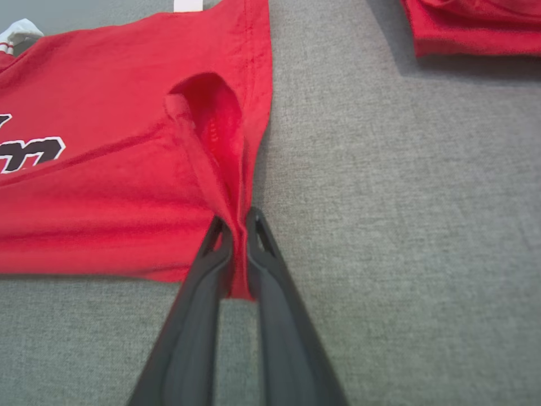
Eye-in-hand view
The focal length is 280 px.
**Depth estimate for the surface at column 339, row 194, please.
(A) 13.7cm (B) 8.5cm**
(A) 13.7cm

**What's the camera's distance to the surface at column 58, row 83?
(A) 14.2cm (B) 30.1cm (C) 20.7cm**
(C) 20.7cm

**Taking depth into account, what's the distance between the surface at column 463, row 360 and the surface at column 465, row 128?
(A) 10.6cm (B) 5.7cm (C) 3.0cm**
(A) 10.6cm

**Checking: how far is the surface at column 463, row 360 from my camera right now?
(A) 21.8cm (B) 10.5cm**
(B) 10.5cm

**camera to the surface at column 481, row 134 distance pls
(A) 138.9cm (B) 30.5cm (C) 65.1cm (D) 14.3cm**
(D) 14.3cm

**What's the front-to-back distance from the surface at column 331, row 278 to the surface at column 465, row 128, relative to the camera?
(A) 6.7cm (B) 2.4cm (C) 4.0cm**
(B) 2.4cm

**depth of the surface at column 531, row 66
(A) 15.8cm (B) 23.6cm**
(A) 15.8cm

